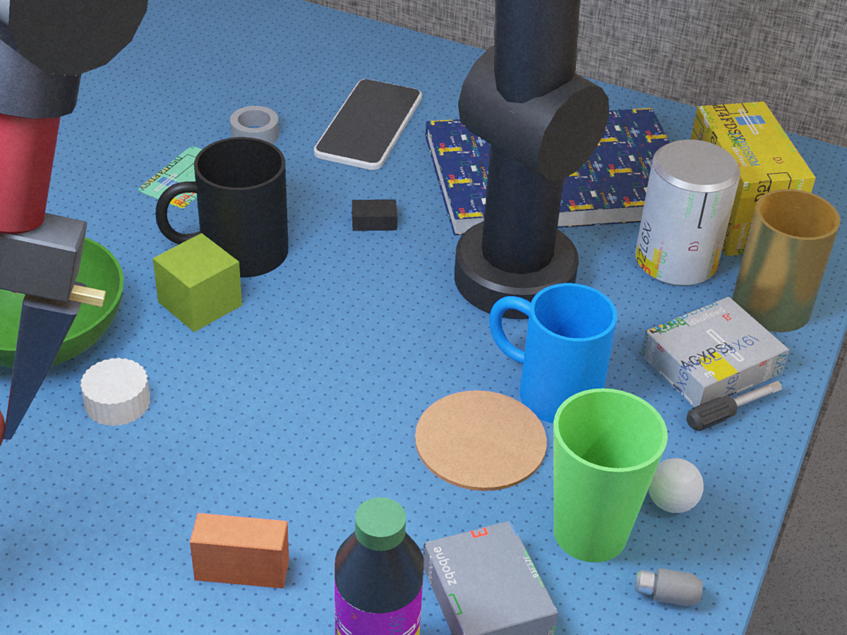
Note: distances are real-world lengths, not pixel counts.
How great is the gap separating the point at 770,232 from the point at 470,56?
1.597ft

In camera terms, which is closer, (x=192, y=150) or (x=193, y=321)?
(x=193, y=321)

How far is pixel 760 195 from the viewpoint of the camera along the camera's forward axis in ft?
3.82

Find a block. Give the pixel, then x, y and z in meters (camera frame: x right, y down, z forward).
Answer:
(374, 214), at (-0.044, -0.093, 1.204)

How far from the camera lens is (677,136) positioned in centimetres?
134.7

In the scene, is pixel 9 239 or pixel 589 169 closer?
pixel 9 239

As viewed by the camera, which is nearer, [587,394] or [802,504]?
[587,394]

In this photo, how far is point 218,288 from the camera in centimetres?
109.5

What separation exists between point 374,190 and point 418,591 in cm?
53.2

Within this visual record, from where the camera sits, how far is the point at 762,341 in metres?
1.08

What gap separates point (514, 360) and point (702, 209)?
0.21 metres

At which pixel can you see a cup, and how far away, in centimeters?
(596, 491), 88.0 centimeters

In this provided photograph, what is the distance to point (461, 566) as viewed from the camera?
2.958 ft

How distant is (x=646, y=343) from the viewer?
1.09 meters

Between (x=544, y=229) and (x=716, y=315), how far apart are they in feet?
0.52

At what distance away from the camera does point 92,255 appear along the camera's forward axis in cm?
110.7

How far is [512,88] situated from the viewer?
1.00 m

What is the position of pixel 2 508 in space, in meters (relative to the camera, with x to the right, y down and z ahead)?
(-0.303, 0.137, 0.958)

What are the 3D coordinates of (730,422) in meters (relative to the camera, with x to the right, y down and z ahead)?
(0.242, 0.083, 1.050)
